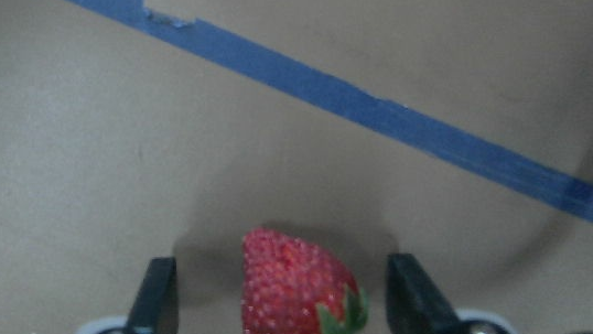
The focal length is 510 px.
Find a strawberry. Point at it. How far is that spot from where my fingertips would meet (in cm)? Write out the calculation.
Where the fingertips would meet: at (280, 280), depth ≈ 16.0 cm
Strawberry: at (302, 304), depth ≈ 12.4 cm
Ahead = object depth - fingertip depth = 12.4 - 16.0 = -3.6 cm
Right of the fingertips ≈ 0.3 cm
Down from the fingertips ≈ -0.7 cm
Distance = √(ahead² + right² + down²) = √((-3.6)² + 0.3² + (-0.7)²) = 3.7 cm
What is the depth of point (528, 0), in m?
0.141
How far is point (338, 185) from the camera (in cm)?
14.9
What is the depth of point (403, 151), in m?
0.147
